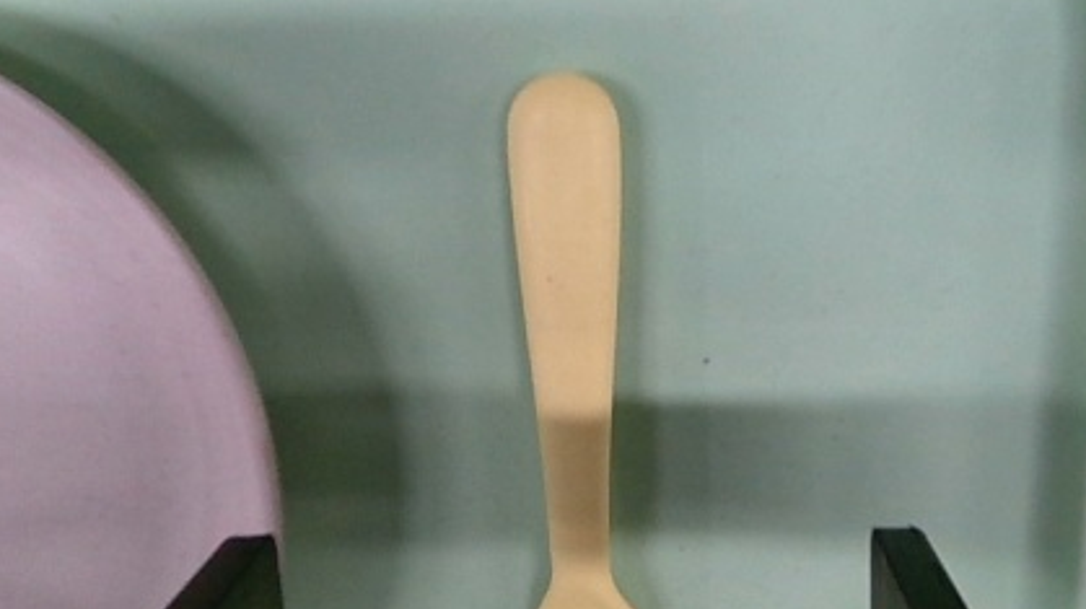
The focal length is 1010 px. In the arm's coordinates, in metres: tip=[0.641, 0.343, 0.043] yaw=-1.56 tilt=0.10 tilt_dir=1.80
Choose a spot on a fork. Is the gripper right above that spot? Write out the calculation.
Fork: at (576, 413)
Going straight down, the gripper lands at: (606, 454)
Gap right in the picture ≈ -0.006 m
Gap up in the picture ≈ 0.009 m
Picture right, in the arm's axes = (cos(yaw), sin(yaw)) = (cos(-1.56), sin(-1.56)) = (0.011, -1.000)
Picture up, in the arm's axes = (-sin(yaw), cos(yaw)) = (1.000, 0.011)
Move = gap right × picture right + gap up × picture up = -0.006 × (0.011, -1.000) + 0.009 × (1.000, 0.011) = (0.009, 0.006) m
New position = tip + move = (0.641, 0.343) + (0.009, 0.006) = (0.650, 0.349) m
Distance to move = √(0.009² + 0.006²) = 0.011 m
Lined up (within 0.02 m)? 0.011 < 0.02, so yes
